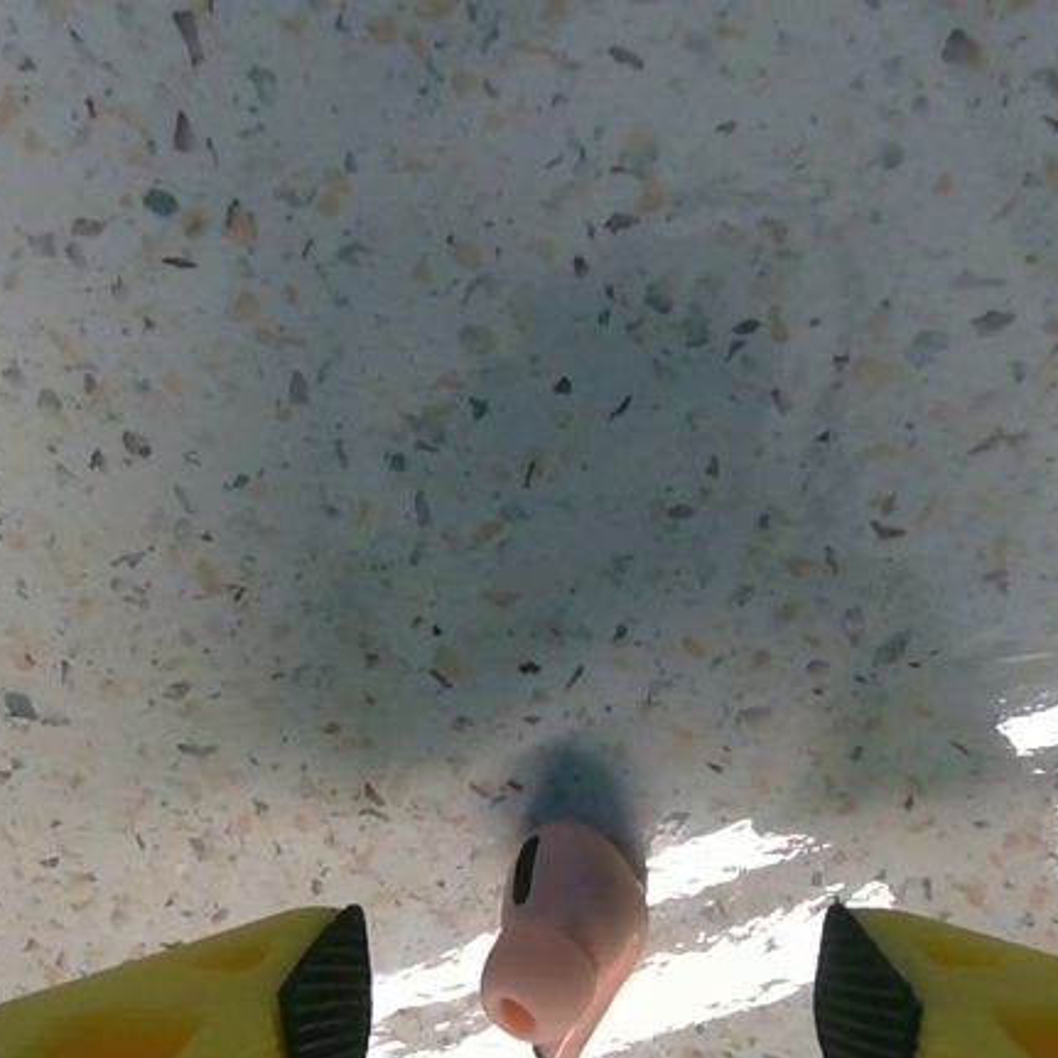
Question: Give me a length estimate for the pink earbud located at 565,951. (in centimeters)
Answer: 2.3 centimetres

